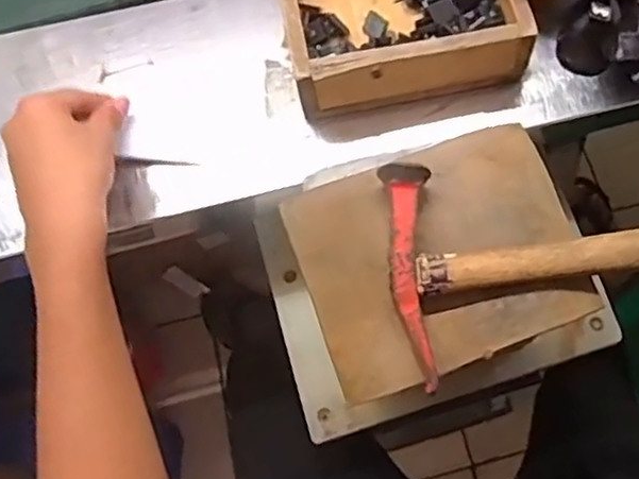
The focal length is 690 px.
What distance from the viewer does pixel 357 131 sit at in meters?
0.55

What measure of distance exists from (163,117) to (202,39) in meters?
0.08

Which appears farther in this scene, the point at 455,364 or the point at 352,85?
the point at 352,85

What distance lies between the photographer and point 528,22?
48.3cm

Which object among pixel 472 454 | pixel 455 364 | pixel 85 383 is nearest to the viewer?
pixel 85 383

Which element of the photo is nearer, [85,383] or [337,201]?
[85,383]

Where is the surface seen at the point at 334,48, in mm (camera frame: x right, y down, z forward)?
(13, -153, 543)

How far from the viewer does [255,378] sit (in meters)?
0.79

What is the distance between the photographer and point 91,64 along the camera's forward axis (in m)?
0.57

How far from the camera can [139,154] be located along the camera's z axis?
54.9cm

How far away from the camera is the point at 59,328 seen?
1.362ft

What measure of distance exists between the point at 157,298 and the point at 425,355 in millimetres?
910

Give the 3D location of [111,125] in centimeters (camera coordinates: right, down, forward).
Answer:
(-14.5, -8.2, 50.6)

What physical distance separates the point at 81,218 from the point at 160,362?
34.53 inches

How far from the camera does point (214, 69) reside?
0.57 meters

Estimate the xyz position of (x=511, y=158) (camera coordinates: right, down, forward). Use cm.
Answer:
(13.8, -5.8, 47.9)

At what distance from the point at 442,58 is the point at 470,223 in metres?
0.13

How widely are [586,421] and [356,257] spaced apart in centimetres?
37.1

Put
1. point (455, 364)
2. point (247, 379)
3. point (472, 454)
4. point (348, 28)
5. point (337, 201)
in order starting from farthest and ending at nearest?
point (472, 454) → point (247, 379) → point (348, 28) → point (337, 201) → point (455, 364)

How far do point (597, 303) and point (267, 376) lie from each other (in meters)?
0.42

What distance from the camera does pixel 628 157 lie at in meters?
1.31

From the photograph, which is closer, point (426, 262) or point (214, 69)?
point (426, 262)

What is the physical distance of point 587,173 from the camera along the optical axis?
1351 millimetres
